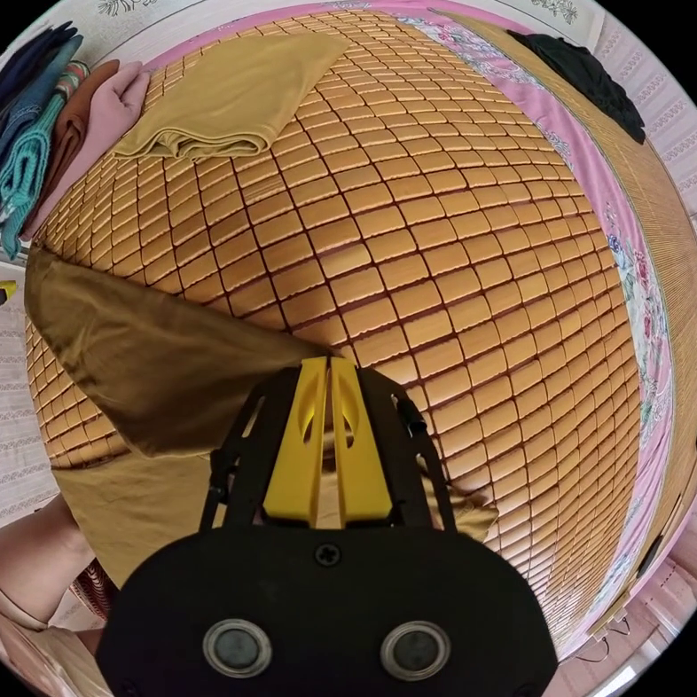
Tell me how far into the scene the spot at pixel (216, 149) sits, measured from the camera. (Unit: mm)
161 mm.

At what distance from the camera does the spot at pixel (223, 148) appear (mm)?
It's roughly 161 mm from the lens.

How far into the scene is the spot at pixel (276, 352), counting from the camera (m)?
Its depth is about 0.164 m.

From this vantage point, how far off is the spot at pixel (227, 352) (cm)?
The spot at pixel (227, 352) sits about 16.2 cm away.

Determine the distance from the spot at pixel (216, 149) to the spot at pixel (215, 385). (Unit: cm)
My estimate is 20.9 cm.

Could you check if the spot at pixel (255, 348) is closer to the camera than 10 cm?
Nope.

